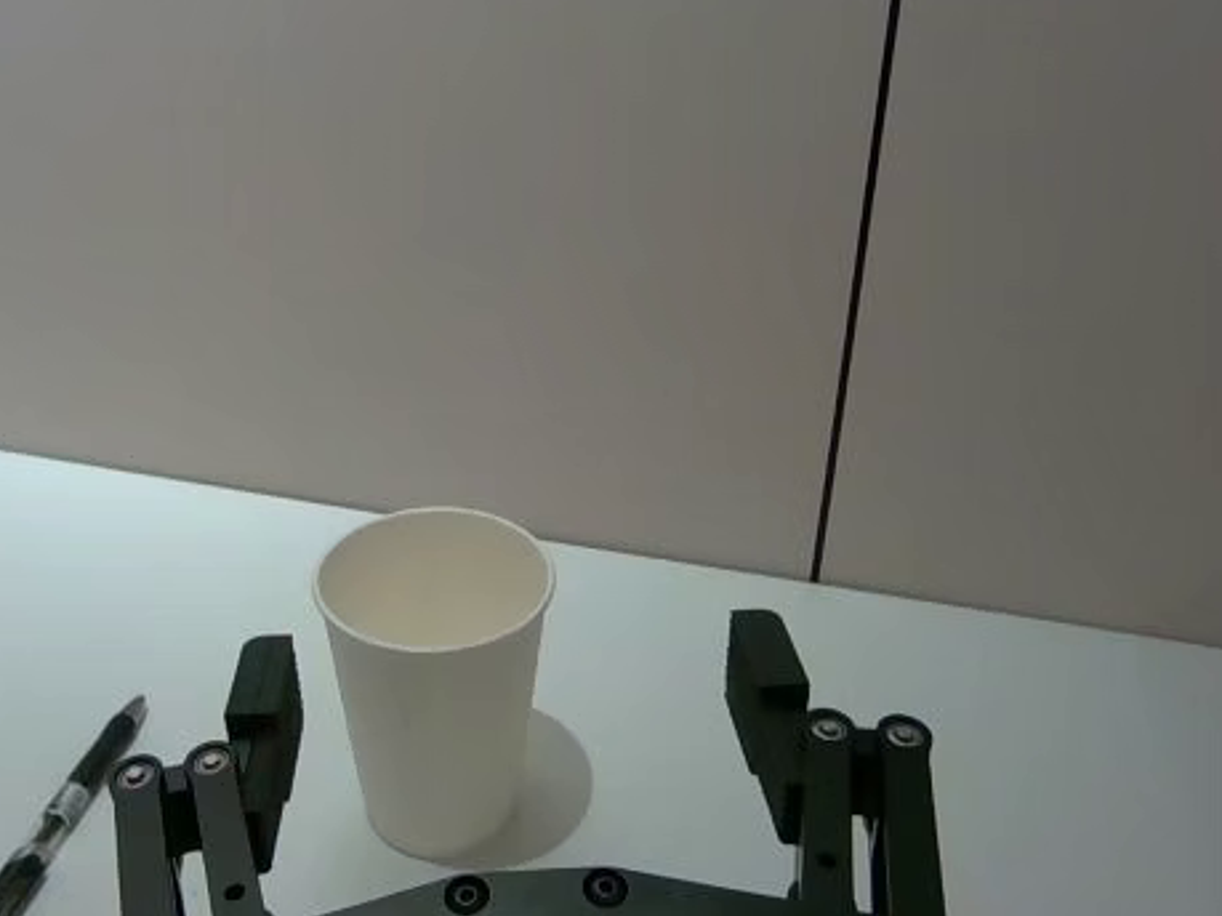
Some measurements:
What's the distance from my viewpoint to the white paper cup (centimetres)? Roughly is fine.
Answer: Approximately 44 cm
How big is the white paper cup along its longest side (centimetres)? Roughly is fine.
Answer: Approximately 13 cm
Not the length, the width: how wide is the white paper cup (centimetres)? Roughly is fine.
Answer: Approximately 7 cm
